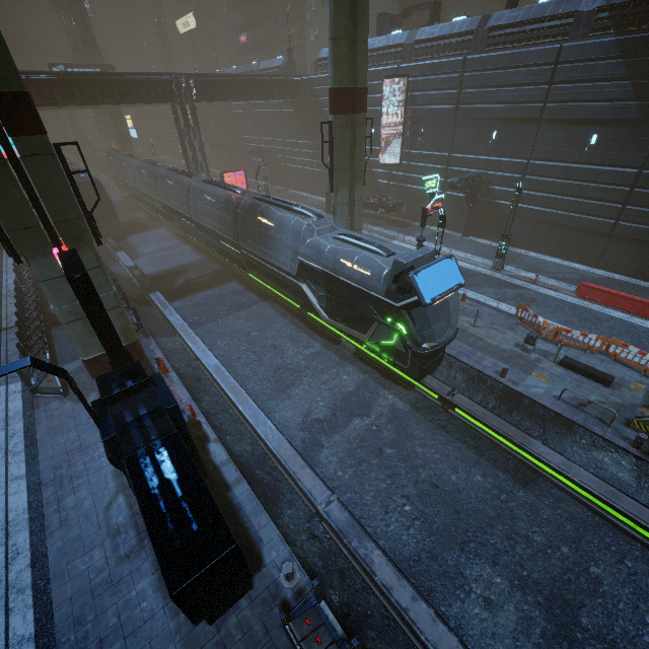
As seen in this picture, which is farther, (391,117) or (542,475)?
(391,117)

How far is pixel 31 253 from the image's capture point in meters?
11.0

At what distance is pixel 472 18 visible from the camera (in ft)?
72.7

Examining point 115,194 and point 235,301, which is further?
point 115,194

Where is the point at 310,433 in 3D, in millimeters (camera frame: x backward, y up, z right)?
(-12781, -4294, -539)

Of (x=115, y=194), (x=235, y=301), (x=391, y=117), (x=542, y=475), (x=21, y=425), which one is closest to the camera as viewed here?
(x=542, y=475)

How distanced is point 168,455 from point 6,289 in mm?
24227

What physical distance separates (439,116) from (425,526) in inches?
1096

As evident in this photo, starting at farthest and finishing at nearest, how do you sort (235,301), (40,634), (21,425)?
(235,301)
(21,425)
(40,634)

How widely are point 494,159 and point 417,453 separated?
72.7ft

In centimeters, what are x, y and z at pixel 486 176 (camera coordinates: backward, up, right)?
(-2436, 1108, 1214)

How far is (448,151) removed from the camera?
26219 mm

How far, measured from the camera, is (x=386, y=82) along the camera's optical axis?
27609mm

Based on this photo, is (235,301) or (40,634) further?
(235,301)

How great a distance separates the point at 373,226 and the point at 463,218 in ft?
25.2

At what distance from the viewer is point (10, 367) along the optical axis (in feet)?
20.5

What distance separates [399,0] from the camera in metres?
34.7

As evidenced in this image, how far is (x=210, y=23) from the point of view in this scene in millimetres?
67375

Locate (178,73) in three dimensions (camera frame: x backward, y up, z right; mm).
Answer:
(-27172, 21016, -12185)

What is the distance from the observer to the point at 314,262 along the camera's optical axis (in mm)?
15320

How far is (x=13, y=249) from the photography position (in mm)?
10867

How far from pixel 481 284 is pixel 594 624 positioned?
16.0 meters

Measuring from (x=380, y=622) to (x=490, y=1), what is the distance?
59620 mm
